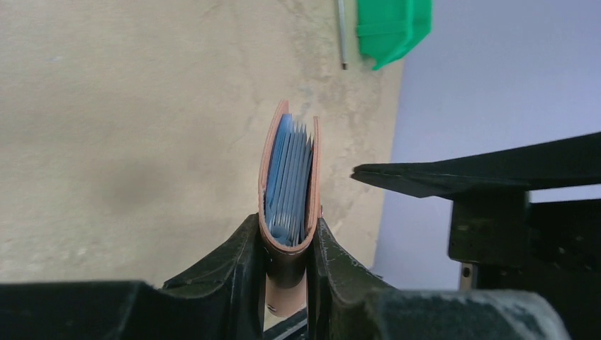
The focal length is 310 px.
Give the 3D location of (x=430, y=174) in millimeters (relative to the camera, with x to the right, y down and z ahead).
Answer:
(66, 2, 159)

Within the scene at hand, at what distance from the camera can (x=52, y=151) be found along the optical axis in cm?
16.4

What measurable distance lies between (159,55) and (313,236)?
0.570 ft

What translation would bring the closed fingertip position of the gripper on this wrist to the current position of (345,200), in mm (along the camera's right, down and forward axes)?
(74, 22, 346)

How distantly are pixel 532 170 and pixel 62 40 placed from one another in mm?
247

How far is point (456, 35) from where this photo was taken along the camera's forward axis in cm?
64.2

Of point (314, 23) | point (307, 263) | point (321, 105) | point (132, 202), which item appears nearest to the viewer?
point (307, 263)

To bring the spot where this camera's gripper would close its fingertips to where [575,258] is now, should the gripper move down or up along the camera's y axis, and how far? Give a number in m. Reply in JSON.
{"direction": "down", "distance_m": 0.018}

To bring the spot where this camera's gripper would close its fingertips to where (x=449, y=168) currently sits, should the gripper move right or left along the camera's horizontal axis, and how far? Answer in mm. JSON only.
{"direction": "right", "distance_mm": 82}

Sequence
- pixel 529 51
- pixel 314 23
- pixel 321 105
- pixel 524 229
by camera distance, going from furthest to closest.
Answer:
pixel 529 51 > pixel 321 105 > pixel 314 23 > pixel 524 229

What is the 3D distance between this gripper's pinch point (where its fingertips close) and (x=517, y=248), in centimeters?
12.2

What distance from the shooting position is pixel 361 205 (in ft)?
1.81

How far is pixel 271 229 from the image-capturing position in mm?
108

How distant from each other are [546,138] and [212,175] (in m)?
0.59

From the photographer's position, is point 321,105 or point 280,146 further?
point 321,105

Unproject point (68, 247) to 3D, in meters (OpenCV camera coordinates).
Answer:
(-0.138, 0.045, 0.177)

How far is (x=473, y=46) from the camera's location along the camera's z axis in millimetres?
623

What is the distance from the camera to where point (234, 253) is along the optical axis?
9.3 centimetres

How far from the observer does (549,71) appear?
55.0cm

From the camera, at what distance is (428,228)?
2.122 ft

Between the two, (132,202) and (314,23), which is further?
(314,23)

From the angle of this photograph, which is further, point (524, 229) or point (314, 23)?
point (314, 23)

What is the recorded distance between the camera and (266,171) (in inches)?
4.81

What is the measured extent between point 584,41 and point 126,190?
2.389 ft

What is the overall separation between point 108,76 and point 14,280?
0.12 meters

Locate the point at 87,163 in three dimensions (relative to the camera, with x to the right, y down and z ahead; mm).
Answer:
(-128, -5, 179)

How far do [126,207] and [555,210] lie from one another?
25.4 cm
